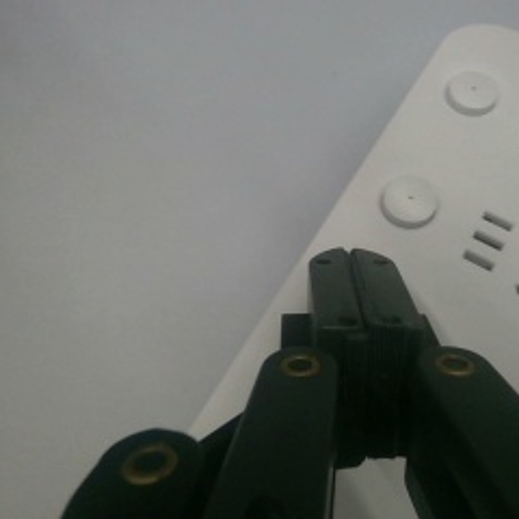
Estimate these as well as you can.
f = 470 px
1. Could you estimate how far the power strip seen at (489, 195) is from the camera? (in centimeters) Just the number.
12
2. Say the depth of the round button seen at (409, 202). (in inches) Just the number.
5
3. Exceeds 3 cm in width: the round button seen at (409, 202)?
no
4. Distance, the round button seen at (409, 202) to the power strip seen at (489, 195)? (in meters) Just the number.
0.02
